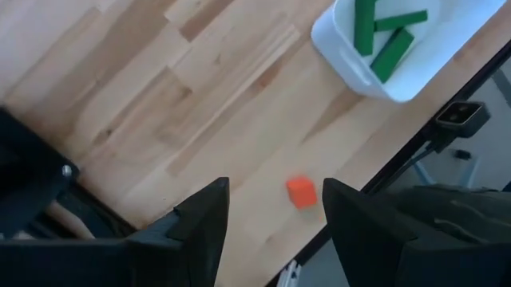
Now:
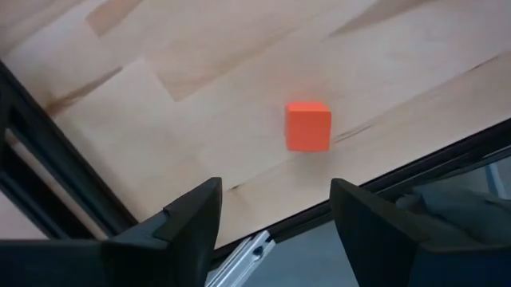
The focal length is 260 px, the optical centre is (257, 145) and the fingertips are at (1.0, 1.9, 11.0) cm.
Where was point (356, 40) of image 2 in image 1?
[313, 142]
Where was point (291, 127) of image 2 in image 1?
[295, 195]
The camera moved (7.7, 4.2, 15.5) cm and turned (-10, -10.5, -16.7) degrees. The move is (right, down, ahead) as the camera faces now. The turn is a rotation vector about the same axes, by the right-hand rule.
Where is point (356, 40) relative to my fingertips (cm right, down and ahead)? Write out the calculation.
Same point in image 1: (313, 142)
Lens distortion: small
Corrected for the turn = (313, 142) rotated by (10, 10.5, 16.7) degrees = (371, 120)
Disparity in y = 120 - 40 = 80 px
Pixels from centre = 120 - 145 = -25 px
Depth = (focal length * move down - pixels from centre * move ahead) / disparity = (260 * 4.2 - (-25) * 15.5) / 80 = (1092 - (-387.5)) / 80 = 1479.5 / 80 = 18.5 cm
Right of the camera = (x - centre x) * depth / focal length = (356 - 257) * 18.5 / 260 = 7.0 cm
Down from the camera = (y - centre y) * depth / focal length = (40 - 145) * 18.5 / 260 = -7.5 cm
Offset = (right, down, depth) - fingertips = (7.0, -7.5, 18.5) - (1.0, 1.9, 11.0) = (6.0, -9.4, 7.5) cm
Is that point where the fingertips would close? no
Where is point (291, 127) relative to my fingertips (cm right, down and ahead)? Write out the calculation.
Same point in image 1: (295, 195)
Lens distortion: small
Corrected for the turn = (295, 195) rotated by (10, 10.5, 16.7) degrees = (334, 167)
Disparity in x = 334 - 291 = 43 px
Pixels from centre = 334 - 257 = 77 px
Depth = (focal length * move right - pixels from centre * move ahead) / disparity = (260 * 7.7 - 77 * 15.5) / 43 = (2002 - 1193.5) / 43 = 808.5 / 43 = 18.8 cm
Right of the camera = (x - centre x) * depth / focal length = (291 - 257) * 18.8 / 260 = 2.5 cm
Down from the camera = (y - centre y) * depth / focal length = (127 - 145) * 18.8 / 260 = -1.3 cm
Offset = (right, down, depth) - fingertips = (2.5, -1.3, 18.8) - (1.0, 1.9, 11.0) = (1.5, -3.2, 7.8) cm
Is that point where the fingertips would close? no
